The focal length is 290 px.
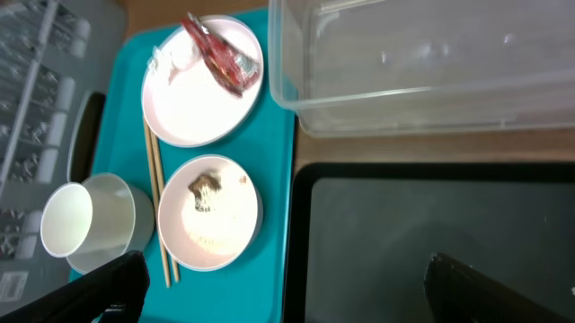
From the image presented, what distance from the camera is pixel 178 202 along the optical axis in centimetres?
34.1

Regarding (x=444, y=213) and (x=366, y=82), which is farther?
(x=366, y=82)

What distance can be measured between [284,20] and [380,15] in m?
0.134

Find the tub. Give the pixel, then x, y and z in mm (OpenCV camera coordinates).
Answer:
(422, 54), at (150, -116, 316)

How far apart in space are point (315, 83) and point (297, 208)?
0.493 feet

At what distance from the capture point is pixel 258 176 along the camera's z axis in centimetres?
34.9

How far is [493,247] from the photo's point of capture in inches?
10.10

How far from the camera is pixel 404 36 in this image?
0.327m

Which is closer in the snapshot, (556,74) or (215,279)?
(556,74)

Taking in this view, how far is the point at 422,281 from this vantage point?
10.57 inches

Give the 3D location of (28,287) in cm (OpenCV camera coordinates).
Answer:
(-32.3, 16.0, 36.3)

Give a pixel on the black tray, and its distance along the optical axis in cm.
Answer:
[431, 242], 27.3 cm

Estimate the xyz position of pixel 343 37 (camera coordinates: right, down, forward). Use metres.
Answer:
(0.071, -0.149, 0.351)

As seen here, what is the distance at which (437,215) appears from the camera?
276 mm

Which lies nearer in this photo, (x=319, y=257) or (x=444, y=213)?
(x=444, y=213)

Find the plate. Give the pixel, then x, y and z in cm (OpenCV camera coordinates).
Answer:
[199, 99], at (-11.7, -8.4, 39.8)

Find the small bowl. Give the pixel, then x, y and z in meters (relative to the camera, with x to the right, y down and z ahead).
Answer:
(220, 223), at (-0.074, 0.073, 0.335)

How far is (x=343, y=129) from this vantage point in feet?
1.064

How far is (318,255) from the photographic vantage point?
0.304 meters

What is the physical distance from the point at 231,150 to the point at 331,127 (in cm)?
12.9

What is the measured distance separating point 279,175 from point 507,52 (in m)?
0.265
